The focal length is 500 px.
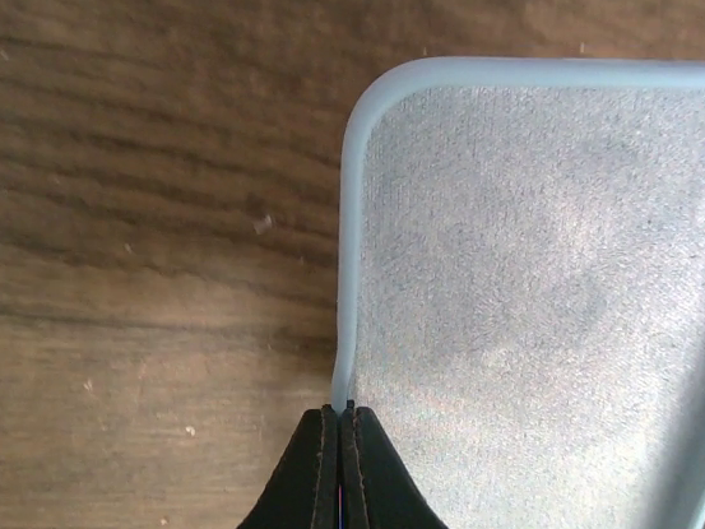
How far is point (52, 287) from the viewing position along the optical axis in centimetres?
11.9

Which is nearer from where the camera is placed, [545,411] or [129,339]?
[129,339]

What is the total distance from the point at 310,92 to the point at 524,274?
76 mm

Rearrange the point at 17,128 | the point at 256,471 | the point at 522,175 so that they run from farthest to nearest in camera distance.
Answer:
1. the point at 256,471
2. the point at 522,175
3. the point at 17,128

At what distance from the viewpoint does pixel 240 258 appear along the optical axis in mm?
134

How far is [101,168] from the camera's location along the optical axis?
0.384 ft

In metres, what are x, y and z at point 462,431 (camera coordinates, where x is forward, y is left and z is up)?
(0.152, -0.033, -0.050)

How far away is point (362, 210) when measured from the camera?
0.414 ft

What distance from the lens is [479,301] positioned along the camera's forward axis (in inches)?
5.46

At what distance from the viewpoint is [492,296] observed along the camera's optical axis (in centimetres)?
13.9

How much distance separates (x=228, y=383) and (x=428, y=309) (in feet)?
0.20

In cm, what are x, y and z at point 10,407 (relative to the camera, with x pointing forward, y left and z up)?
(12.3, 8.6, -3.6)

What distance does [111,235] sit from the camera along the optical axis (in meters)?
0.12

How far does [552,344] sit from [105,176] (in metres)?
0.13

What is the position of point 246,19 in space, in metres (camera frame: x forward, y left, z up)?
(0.120, 0.026, 0.060)

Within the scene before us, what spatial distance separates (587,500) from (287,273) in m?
0.13

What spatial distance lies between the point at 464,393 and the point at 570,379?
0.116ft

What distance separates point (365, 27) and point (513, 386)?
11.1 centimetres

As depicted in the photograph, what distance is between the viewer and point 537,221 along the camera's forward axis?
0.441 ft

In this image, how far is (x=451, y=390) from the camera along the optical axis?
0.15 metres

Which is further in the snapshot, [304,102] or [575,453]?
[575,453]

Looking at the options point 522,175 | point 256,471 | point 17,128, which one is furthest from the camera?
point 256,471

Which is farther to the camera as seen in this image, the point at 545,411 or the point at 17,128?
the point at 545,411
